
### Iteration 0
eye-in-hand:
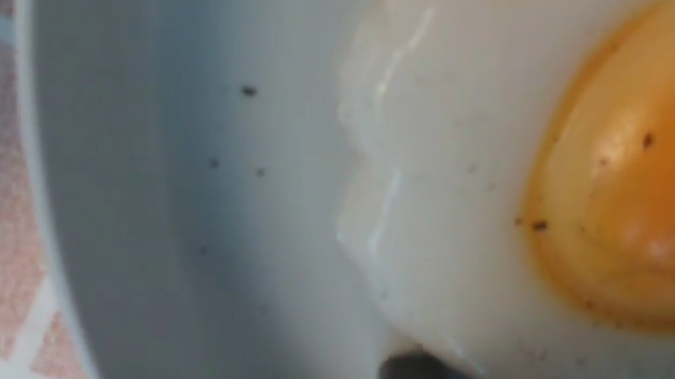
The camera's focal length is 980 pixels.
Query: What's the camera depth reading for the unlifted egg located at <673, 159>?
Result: 0.108 m.
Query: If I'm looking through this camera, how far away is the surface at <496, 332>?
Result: 0.117 m.
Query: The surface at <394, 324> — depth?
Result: 0.118 m.

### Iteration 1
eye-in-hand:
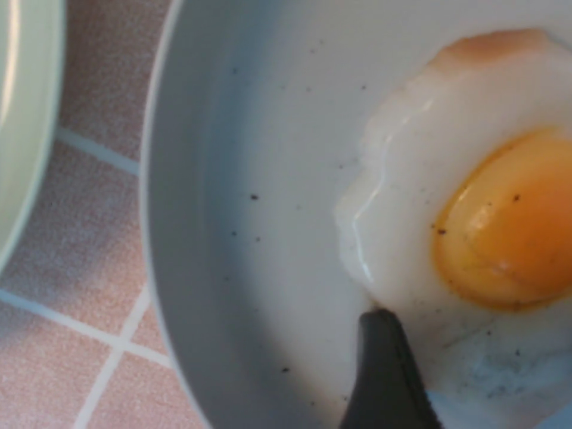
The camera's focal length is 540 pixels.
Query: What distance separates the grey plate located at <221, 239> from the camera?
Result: 0.111 m.
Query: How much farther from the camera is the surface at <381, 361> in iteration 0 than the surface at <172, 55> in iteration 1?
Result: 0.029 m.
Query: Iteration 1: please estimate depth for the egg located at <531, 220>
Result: 0.108 m.
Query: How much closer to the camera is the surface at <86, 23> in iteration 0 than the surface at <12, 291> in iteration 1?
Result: 0.022 m.
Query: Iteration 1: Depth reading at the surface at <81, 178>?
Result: 0.112 m.
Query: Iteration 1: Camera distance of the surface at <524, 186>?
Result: 0.106 m.
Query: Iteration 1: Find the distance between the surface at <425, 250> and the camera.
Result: 0.111 m.
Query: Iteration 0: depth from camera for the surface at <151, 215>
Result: 0.110 m.
